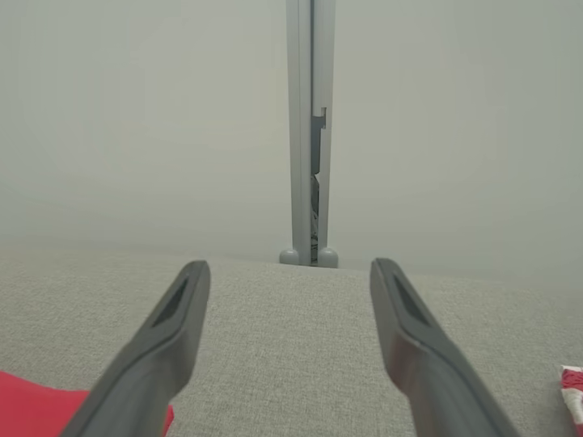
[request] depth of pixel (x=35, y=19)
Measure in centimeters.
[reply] 68.6 centimeters
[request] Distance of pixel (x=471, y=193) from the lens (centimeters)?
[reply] 68.1 centimeters
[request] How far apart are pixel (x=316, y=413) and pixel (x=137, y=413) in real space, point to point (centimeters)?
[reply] 22.3 centimeters
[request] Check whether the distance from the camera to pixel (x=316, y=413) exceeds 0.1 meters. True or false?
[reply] true
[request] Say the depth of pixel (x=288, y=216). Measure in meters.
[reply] 0.753 meters
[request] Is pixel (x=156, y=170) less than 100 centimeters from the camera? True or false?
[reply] true
